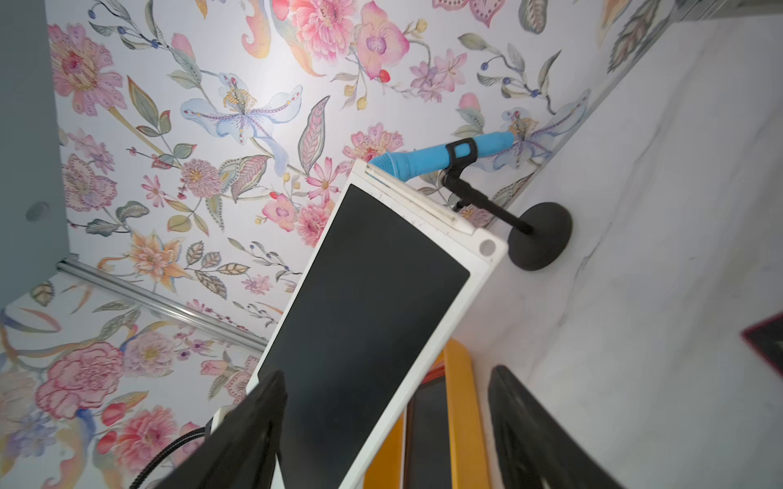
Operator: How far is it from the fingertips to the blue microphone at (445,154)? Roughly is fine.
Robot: 355 millimeters.
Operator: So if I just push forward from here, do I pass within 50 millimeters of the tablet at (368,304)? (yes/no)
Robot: Yes.
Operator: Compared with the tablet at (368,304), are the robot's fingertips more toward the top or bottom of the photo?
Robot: Bottom.
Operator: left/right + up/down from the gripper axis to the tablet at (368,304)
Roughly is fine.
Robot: Left: 11 millimeters and down: 31 millimeters.
